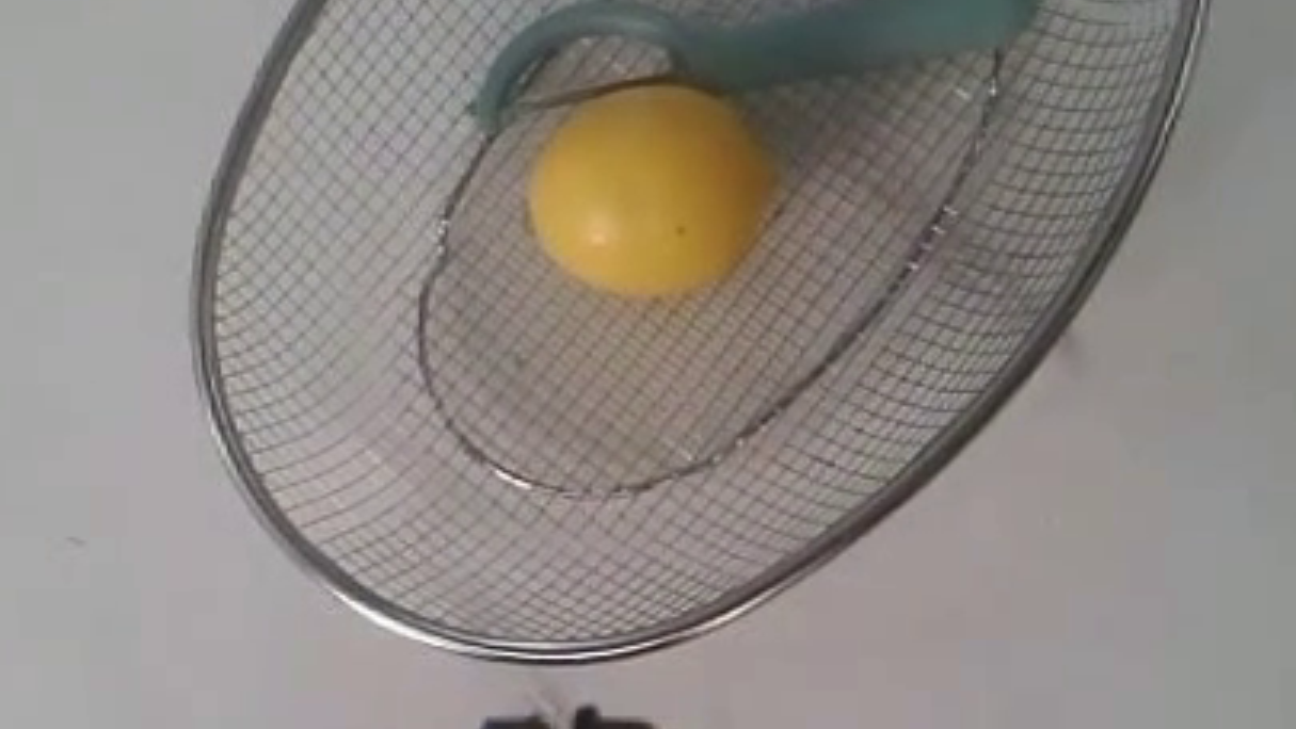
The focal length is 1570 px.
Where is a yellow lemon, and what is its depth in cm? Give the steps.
Position in the image: (654, 183)
Edge pixels: (542, 154), (761, 226)
Size in the image = √((761 − 542)² + (226 − 154)²) = 231 px
Real size ≈ 6.1 cm
Distance from the camera = focal length × real size ÷ size in the image = 1570 × 6.1 ÷ 231 = 41.5 cm
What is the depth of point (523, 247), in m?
0.46
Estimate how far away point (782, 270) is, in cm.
44.7
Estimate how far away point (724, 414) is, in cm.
44.4
